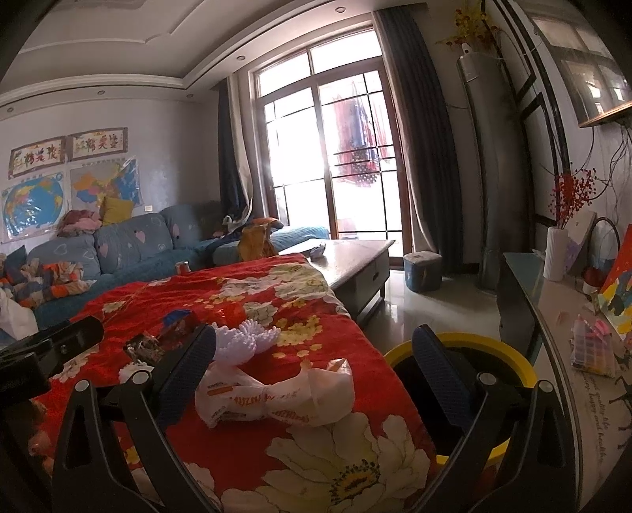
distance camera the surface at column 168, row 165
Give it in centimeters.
Estimated at 270.6 cm.
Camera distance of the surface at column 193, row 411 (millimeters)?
Roughly 205 mm.
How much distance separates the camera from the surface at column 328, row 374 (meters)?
The depth is 0.172 m.
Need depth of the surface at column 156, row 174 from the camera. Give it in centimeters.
257.5 cm or so.
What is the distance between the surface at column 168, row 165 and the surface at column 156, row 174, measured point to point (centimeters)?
~22.9 cm
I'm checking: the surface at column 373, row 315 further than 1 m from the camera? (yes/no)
Yes.
